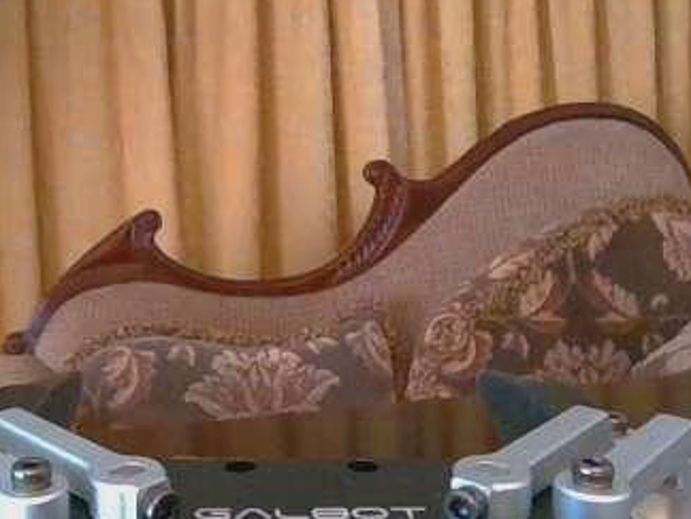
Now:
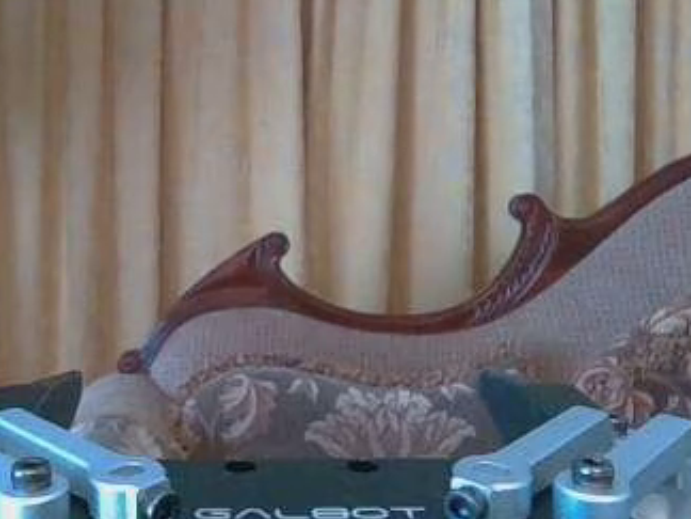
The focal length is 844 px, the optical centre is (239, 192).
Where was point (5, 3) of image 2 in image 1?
out of view
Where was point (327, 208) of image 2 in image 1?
[198, 182]
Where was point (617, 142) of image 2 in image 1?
[461, 106]
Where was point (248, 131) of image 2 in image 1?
[118, 113]
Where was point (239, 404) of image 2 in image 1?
[121, 374]
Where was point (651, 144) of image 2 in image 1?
[490, 106]
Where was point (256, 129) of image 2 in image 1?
[126, 110]
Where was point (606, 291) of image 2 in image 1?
[451, 244]
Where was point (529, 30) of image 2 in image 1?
[377, 6]
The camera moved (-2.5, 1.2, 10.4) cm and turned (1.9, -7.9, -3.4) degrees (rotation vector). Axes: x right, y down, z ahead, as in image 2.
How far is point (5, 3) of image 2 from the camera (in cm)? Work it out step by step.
Match in image 1: out of view, so can't triangulate
Depth by eye ≈ 236.5 cm
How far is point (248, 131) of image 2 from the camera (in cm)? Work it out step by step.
Match in image 1: (118, 113)
Lens distortion: small
With the camera's turn undone = (118, 113) rotated by (-1.9, 7.9, 3.4) degrees = (239, 138)
Disparity in x = 239 - 248 = -9 px, too small to triangulate
Depth by eye ≈ 238.3 cm
